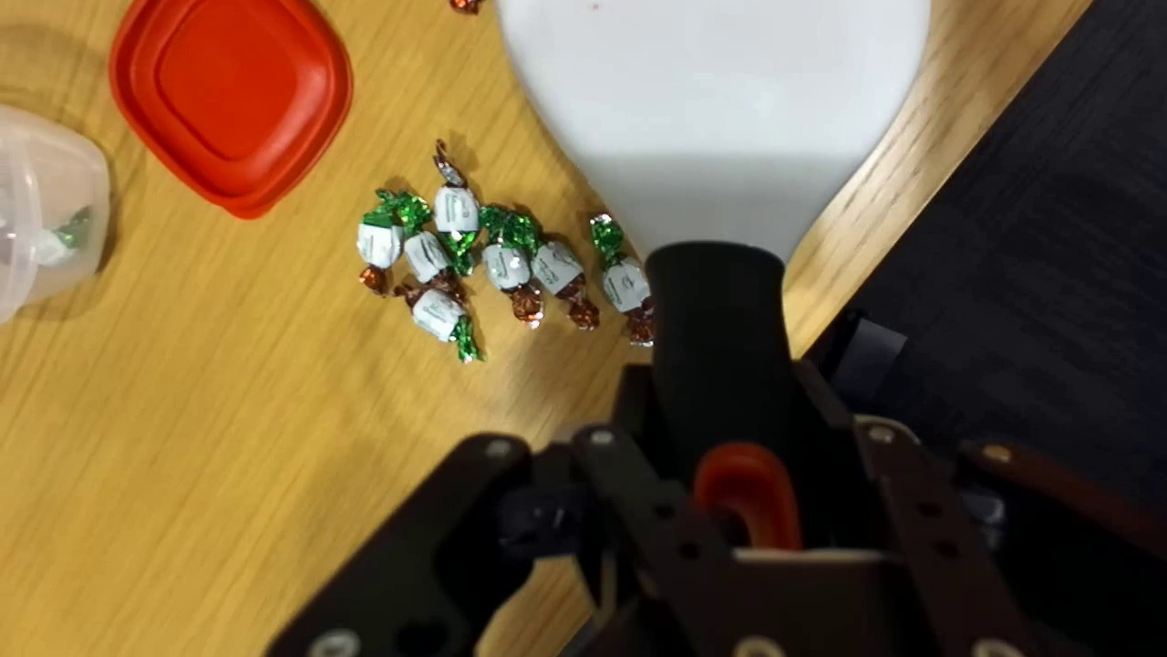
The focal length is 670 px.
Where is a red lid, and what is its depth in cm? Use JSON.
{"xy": [232, 83], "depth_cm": 33.4}
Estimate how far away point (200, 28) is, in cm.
33.0
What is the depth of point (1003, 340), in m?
1.00
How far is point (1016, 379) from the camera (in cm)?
101.1
